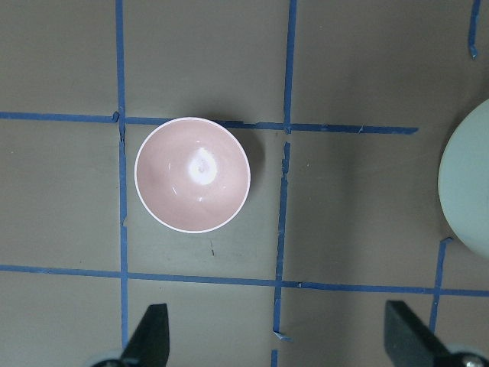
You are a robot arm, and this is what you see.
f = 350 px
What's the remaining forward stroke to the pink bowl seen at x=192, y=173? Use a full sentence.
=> The forward offset of the pink bowl seen at x=192, y=173 from the gripper's fingertips along the gripper's axis is 362 millimeters.
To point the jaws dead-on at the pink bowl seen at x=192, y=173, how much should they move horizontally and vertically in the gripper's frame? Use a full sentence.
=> Aligning the claw with the pink bowl seen at x=192, y=173 in the gripper frame takes 91 millimeters left and 35 millimeters up.
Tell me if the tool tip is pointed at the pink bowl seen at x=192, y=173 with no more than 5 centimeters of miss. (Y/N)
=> N
